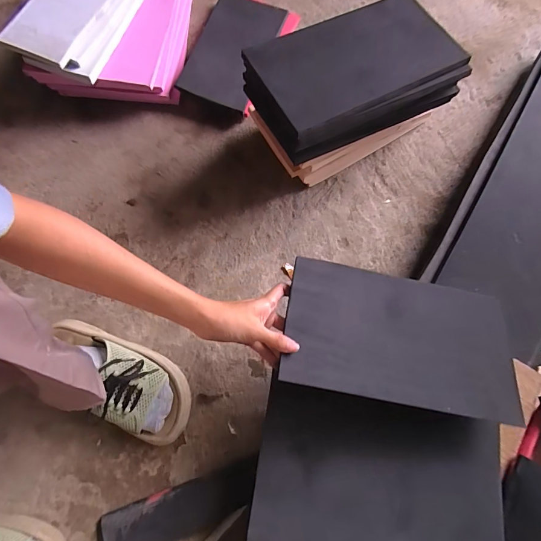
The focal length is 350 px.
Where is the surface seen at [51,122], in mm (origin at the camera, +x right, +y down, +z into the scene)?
(-414, -280, 631)

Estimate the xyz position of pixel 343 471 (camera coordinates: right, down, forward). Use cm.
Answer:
(8.6, 24.0, 43.1)

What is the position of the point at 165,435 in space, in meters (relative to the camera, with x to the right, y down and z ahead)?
(-0.142, 0.221, 0.472)

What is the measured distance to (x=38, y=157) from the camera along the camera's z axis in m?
0.600

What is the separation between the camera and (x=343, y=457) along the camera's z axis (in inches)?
17.19

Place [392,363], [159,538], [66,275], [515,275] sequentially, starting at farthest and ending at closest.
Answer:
[515,275] → [159,538] → [392,363] → [66,275]

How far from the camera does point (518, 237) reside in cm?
55.5

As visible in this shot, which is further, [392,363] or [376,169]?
[376,169]

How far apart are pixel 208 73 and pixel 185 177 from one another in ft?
0.649

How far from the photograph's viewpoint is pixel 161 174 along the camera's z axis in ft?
2.028

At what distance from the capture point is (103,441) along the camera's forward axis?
0.500m

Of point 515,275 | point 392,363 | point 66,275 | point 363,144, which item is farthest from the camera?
point 363,144

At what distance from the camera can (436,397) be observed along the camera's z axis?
0.405m

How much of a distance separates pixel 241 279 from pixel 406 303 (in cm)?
25.4

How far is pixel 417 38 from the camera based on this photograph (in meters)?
0.490

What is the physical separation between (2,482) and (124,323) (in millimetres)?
260

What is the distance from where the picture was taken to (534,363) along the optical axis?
1.665 feet

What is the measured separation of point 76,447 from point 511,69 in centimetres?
106.2

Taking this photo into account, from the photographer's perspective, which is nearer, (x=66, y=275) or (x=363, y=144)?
(x=66, y=275)

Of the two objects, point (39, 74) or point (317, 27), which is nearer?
point (317, 27)

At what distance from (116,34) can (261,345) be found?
1.922 feet

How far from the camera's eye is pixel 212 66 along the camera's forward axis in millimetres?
632

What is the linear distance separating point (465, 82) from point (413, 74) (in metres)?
0.332
